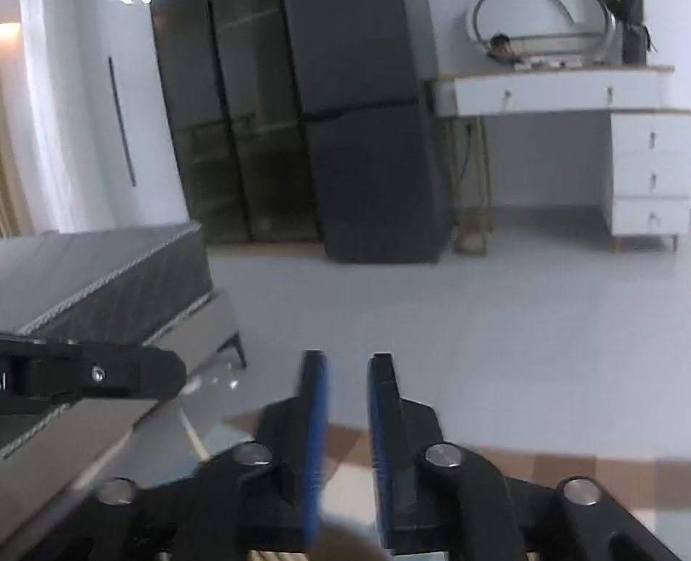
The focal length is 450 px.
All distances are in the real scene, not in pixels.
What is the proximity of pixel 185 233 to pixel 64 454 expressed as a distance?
616 millimetres

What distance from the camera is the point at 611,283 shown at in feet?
4.490

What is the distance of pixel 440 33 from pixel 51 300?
1916mm

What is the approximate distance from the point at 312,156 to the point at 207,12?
0.905m

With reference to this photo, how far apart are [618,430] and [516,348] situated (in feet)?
1.361

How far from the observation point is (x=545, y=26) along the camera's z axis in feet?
5.285

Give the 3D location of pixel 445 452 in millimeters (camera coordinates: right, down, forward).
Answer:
(19, 33, 80)

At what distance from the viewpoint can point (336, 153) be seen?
68.07 inches

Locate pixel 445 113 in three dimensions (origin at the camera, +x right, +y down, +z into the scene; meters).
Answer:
(0.375, -0.616, 1.558)

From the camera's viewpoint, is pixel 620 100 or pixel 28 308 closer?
pixel 28 308

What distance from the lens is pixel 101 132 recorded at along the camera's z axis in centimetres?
233.5

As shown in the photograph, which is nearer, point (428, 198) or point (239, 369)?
point (239, 369)

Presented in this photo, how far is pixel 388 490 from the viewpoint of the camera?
0.076 m

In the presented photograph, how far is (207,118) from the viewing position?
199.9 centimetres

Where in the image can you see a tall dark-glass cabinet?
[206, 37]

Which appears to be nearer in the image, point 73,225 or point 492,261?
point 492,261

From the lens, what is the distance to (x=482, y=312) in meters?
1.378

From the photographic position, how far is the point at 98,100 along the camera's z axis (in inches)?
88.39
